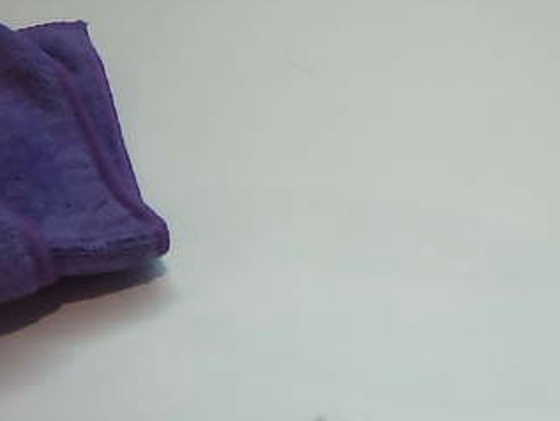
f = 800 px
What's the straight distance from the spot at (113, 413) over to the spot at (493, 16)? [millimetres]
274

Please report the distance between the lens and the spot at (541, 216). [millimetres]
295

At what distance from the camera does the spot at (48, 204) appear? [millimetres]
276

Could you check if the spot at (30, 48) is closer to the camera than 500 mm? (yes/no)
yes

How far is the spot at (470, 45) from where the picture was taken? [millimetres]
379

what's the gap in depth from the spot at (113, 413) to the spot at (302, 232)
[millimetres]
50

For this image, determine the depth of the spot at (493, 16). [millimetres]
400

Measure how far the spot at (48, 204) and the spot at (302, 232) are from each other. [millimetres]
83

